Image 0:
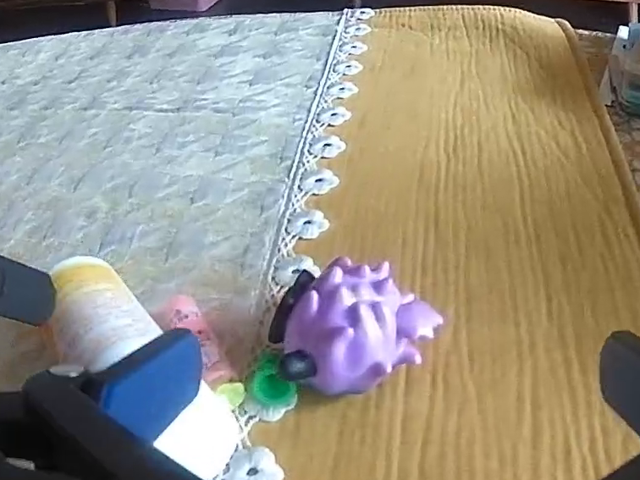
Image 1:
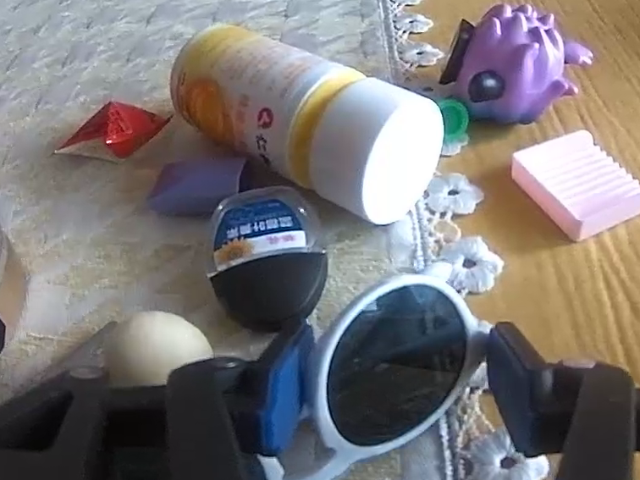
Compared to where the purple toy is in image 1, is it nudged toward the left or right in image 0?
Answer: left
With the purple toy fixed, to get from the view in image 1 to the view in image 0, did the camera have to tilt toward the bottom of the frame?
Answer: no
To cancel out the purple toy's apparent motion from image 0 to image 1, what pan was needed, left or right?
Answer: right
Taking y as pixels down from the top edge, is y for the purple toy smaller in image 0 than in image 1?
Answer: no
